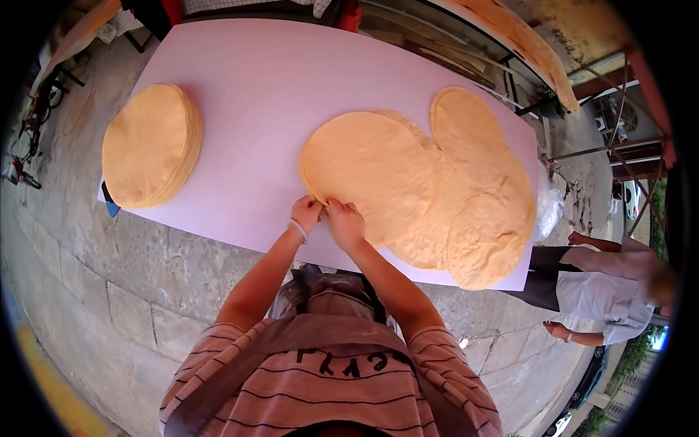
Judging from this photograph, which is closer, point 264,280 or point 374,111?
point 264,280

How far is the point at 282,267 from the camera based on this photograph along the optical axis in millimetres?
428

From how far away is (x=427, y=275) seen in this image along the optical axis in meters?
0.613

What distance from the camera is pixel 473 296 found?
1.456 metres

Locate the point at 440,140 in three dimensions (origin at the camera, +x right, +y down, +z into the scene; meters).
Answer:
(0.314, -0.254, 0.632)

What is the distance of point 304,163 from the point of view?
55.1 cm

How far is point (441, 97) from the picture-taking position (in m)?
0.642

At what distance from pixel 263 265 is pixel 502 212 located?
0.785 metres

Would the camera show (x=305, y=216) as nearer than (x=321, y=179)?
Yes

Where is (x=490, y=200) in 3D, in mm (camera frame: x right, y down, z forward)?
(522, -69, 656)

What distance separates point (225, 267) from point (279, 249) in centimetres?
96.2

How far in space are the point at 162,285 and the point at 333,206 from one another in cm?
143.7

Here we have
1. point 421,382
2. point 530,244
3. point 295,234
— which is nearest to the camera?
point 421,382

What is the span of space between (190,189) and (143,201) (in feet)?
0.472

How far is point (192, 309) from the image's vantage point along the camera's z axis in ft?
3.752

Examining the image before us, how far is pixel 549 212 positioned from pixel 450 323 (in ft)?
3.774

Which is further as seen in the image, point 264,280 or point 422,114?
point 422,114

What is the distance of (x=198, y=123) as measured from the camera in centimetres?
49.1

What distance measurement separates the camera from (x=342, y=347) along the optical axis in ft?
0.820

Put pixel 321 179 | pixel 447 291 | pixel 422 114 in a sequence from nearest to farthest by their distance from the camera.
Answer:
pixel 321 179, pixel 422 114, pixel 447 291

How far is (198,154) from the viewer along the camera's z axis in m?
0.510

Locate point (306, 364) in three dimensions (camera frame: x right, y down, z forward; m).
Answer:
(-0.038, 0.157, 0.207)

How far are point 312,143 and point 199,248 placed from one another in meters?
1.091
